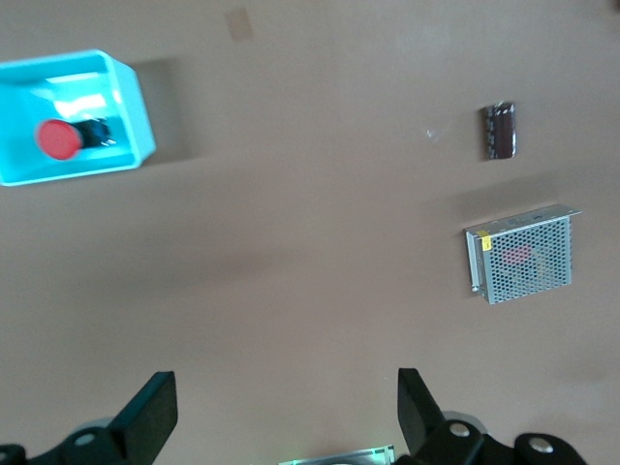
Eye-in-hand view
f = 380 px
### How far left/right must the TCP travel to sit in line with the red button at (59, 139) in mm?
Just about 232 mm left.

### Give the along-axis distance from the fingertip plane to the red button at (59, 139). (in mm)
203 mm more.

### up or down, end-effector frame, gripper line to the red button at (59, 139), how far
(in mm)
Around 137 mm up, I think.

